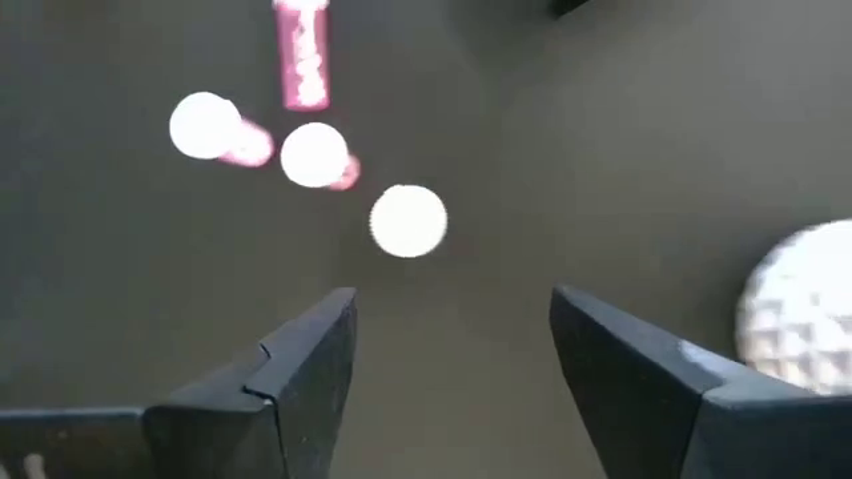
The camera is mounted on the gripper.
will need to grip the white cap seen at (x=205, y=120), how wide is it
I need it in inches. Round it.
1 in
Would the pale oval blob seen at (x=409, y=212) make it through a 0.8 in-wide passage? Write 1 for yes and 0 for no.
0
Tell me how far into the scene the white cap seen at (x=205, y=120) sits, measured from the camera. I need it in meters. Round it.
0.18 m
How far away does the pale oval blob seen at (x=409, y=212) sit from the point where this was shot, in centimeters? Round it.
19 cm
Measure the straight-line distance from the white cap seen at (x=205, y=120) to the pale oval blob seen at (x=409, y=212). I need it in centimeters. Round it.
9 cm
